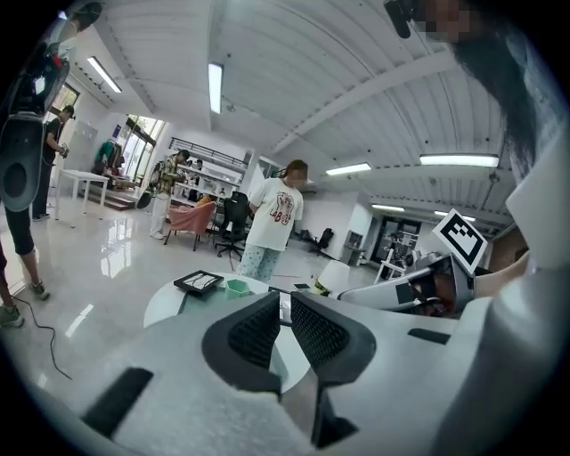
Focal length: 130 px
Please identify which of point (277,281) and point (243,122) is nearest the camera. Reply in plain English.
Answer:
Point (277,281), by the look of it.
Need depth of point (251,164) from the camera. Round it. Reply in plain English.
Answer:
Its depth is about 3.6 metres.
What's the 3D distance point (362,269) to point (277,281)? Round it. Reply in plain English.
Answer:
Just about 4.0 metres.
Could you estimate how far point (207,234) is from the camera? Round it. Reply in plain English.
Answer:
Depth: 3.0 metres.
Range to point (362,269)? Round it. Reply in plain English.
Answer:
Maybe 4.6 metres.
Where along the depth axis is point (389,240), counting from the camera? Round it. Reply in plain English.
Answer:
The depth is 5.1 metres.
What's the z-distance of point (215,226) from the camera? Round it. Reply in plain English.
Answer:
Looks like 2.8 metres.
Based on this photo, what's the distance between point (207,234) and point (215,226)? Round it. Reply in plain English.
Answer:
roughly 0.4 metres
